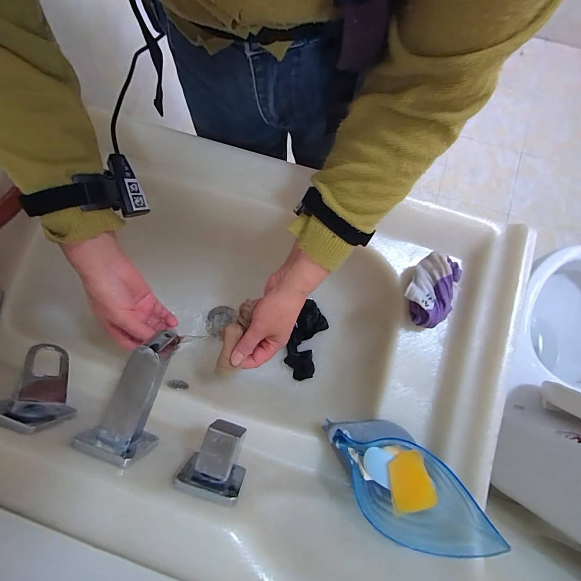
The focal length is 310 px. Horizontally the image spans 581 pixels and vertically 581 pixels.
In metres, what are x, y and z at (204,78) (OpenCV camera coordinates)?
(-0.106, -0.259, 0.374)

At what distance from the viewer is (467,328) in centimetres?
39.7

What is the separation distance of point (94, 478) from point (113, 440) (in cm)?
3.4

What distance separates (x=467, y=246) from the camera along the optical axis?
0.422 meters

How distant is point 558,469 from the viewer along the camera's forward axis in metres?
0.600

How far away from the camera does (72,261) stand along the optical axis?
13.32 inches

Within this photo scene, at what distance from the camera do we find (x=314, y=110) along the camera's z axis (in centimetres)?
37.5

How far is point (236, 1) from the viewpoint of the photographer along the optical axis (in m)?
0.214

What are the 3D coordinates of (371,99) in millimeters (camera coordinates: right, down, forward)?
(69, -162, 260)

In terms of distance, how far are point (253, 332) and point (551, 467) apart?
0.688 m

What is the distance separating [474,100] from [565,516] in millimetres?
736

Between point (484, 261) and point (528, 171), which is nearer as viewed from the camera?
point (484, 261)

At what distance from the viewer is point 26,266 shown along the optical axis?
46.6 cm

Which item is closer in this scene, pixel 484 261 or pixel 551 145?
pixel 484 261

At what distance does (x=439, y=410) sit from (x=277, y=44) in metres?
0.446

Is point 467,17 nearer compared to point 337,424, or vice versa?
point 467,17

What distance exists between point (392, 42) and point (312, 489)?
17.15 inches

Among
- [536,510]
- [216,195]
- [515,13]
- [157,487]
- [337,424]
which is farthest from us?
[536,510]

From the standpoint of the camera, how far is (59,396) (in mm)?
320

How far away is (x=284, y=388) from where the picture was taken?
1.649 ft

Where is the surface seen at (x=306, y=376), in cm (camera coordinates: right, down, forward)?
(2.7, 14.2, 50.3)

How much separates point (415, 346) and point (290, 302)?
0.193 metres

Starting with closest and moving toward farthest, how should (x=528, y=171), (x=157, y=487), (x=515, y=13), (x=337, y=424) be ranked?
(x=515, y=13), (x=157, y=487), (x=337, y=424), (x=528, y=171)
